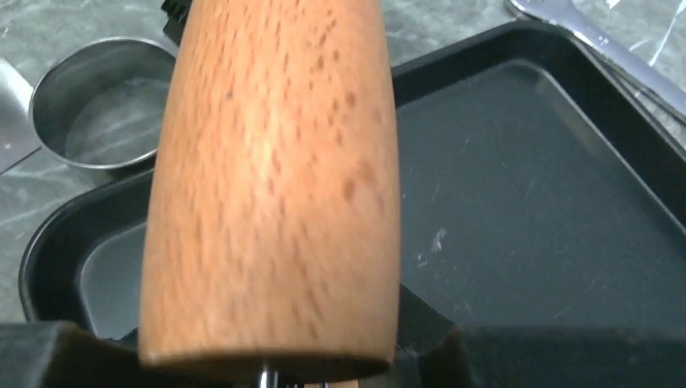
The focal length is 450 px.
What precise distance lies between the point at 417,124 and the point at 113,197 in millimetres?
176

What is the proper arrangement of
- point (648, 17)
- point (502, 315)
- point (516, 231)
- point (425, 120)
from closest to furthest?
point (502, 315) < point (516, 231) < point (425, 120) < point (648, 17)

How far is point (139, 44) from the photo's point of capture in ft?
0.81

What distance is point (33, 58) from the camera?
0.27 meters

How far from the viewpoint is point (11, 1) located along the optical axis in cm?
28.9

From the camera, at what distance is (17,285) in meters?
0.22

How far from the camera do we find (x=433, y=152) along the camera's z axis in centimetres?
27.1

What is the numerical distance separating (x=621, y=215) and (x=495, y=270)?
3.51 inches

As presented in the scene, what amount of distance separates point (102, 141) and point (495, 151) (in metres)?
0.23

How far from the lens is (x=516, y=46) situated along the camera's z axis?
0.982 feet

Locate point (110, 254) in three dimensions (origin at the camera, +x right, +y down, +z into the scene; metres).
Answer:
(-0.120, 0.031, 0.227)

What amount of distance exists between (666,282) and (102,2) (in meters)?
0.39

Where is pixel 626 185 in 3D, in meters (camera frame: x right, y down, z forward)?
(0.173, -0.005, 0.274)

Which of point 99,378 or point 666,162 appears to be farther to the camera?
point 666,162

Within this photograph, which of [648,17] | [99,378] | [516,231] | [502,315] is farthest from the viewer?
[648,17]

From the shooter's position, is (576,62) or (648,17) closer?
(576,62)

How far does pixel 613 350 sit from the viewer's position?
3.3 centimetres

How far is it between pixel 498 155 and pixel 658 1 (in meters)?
0.21

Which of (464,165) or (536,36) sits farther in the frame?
(536,36)

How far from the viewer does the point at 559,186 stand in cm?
26.9

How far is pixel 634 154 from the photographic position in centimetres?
27.5

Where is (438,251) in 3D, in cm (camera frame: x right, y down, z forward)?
(5.2, 3.1, 24.6)

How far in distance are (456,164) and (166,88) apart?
183 mm
